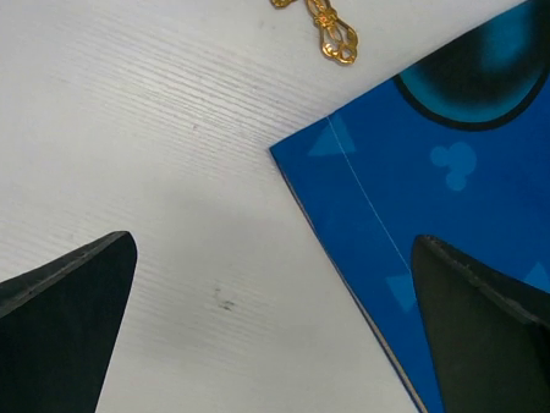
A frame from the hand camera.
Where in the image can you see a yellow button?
Not found.
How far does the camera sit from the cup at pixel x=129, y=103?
Can't see any cup.
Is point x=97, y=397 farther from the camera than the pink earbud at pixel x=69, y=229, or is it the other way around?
Not in this picture.
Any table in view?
Yes.
